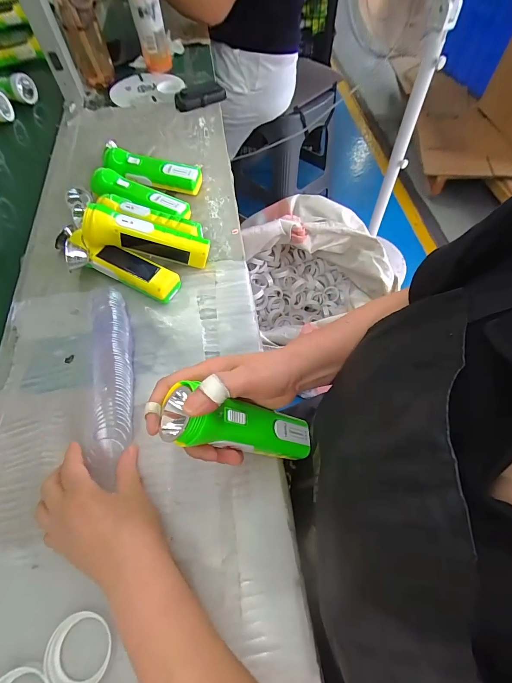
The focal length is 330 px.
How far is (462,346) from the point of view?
0.193m

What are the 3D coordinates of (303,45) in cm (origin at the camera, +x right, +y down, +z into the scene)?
(12.8, -80.0, 89.3)

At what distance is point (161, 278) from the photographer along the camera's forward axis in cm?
42.9

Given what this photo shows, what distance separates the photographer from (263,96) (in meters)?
0.859

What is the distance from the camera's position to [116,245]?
0.430 m

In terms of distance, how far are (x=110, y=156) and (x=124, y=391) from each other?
0.363 m

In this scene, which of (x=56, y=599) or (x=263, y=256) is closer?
(x=56, y=599)

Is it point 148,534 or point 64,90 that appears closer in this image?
point 148,534

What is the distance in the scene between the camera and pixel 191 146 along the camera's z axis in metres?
0.573

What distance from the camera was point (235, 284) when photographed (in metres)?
0.464

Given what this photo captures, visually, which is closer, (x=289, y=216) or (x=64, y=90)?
(x=64, y=90)

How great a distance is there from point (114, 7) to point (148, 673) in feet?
3.316

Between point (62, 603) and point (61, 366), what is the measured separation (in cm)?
23.6

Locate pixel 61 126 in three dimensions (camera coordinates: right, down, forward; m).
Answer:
(-0.334, -0.369, 0.568)

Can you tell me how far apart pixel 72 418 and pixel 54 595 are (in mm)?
159

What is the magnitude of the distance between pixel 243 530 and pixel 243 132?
3.538 feet

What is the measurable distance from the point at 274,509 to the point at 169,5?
2.627 feet

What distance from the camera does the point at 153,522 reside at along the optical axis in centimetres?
27.1

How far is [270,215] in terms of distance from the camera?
2.839 feet

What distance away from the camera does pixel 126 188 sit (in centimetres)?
47.9

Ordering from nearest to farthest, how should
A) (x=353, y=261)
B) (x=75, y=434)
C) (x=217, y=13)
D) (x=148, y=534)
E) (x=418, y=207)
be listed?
(x=148, y=534) < (x=75, y=434) < (x=217, y=13) < (x=353, y=261) < (x=418, y=207)

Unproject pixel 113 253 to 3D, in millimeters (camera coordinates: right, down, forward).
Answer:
(-191, -119, 445)

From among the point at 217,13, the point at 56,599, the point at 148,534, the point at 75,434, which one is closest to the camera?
the point at 148,534
